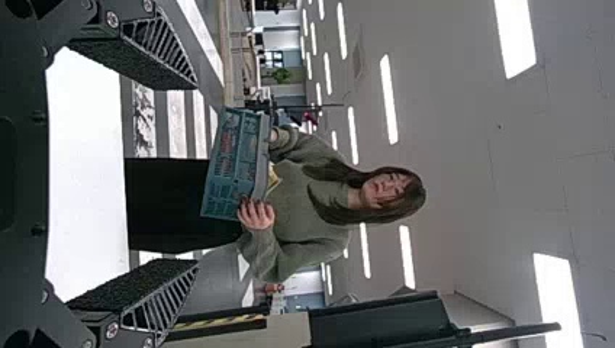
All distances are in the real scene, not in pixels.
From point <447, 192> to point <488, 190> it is 0.65 m.
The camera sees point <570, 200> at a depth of 1.75 m.
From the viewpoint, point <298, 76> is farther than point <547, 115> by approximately 7.20 m.
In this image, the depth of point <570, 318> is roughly 1.80 m.
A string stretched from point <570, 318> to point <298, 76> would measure 8.33 m.
